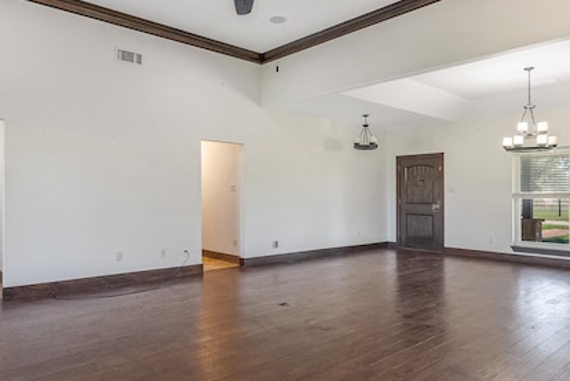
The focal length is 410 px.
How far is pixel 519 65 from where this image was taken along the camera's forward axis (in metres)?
6.35

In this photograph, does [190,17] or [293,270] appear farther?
[293,270]

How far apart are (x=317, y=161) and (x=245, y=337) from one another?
204 inches

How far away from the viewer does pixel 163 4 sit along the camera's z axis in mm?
5014

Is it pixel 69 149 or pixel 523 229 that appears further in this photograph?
pixel 523 229

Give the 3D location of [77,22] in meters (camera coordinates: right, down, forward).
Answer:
(-2.69, -2.18, 5.01)

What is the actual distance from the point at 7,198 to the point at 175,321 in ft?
8.28

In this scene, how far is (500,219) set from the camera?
852 centimetres

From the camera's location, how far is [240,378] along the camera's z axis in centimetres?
280

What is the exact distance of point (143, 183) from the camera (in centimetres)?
569

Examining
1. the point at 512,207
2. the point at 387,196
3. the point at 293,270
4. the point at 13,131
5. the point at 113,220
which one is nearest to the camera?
the point at 13,131

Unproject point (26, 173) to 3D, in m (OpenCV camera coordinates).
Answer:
(-3.11, -0.20, 4.63)

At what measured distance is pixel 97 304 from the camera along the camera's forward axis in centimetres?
451

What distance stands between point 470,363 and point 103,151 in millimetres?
4705

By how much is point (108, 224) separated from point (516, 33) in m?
5.23

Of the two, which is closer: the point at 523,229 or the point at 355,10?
the point at 355,10

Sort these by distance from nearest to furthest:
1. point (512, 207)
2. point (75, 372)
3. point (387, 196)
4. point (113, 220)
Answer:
point (75, 372), point (113, 220), point (512, 207), point (387, 196)

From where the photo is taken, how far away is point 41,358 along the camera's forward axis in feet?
9.89

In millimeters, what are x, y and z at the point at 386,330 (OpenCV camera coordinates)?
(919, 1299, 3911)

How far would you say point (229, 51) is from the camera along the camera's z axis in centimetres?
658

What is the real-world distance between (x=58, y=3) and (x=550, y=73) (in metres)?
7.31

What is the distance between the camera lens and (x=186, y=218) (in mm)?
6192

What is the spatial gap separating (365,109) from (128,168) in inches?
172
